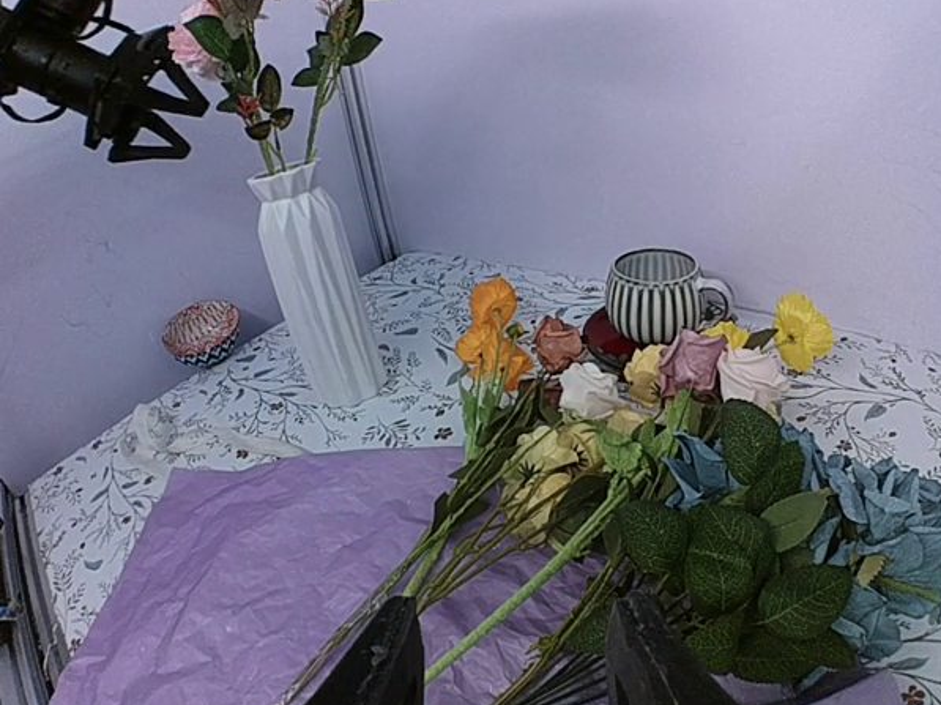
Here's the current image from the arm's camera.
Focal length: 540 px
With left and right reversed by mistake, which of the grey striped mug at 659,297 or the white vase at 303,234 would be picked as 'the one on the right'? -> the white vase
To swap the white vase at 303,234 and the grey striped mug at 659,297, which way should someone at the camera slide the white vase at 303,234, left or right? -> right
